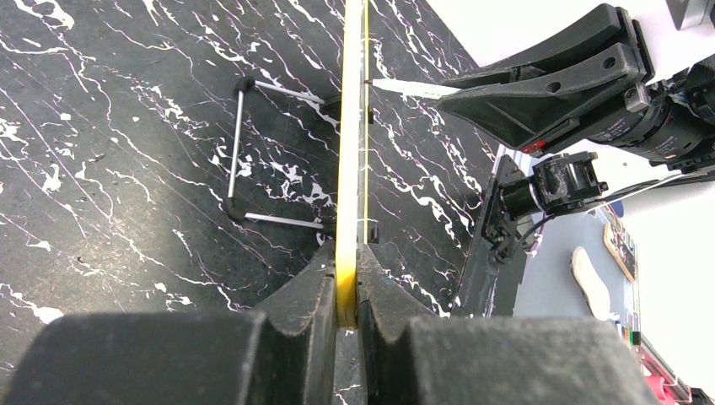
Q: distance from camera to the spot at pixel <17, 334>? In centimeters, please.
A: 23.3
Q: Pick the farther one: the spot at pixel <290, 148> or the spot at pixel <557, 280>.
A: spot at pixel <557, 280>
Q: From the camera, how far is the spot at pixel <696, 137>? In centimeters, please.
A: 28.7
